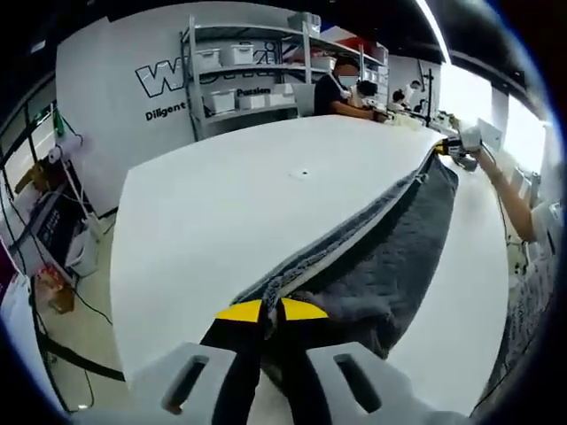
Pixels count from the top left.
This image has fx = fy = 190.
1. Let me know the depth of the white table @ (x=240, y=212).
345 millimeters.
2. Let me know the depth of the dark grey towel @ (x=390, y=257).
221 millimeters.
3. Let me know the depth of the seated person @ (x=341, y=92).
1264 millimeters.
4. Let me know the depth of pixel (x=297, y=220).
319 millimeters.
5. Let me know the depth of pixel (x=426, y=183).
395 millimeters.
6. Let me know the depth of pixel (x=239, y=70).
2017 millimeters.
